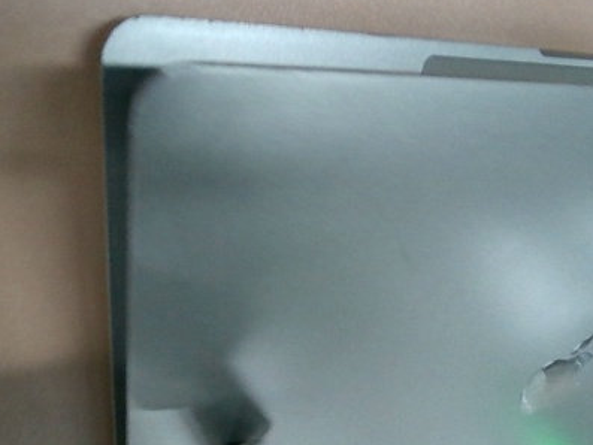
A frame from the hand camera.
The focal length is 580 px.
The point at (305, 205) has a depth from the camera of 15 cm.
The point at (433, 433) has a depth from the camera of 22 cm.
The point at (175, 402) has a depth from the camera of 16 cm.
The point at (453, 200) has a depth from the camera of 17 cm.
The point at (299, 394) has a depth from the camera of 18 cm.
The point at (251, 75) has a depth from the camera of 14 cm.
